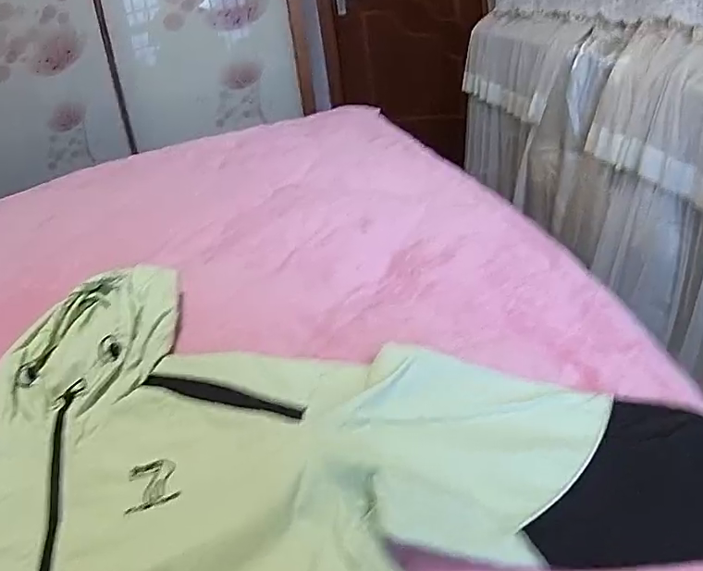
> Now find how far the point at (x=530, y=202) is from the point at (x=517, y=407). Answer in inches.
48.0
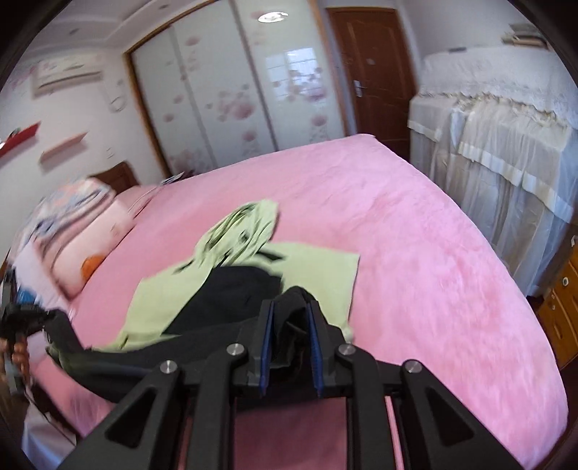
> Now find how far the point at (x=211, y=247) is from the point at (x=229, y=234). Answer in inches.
2.6
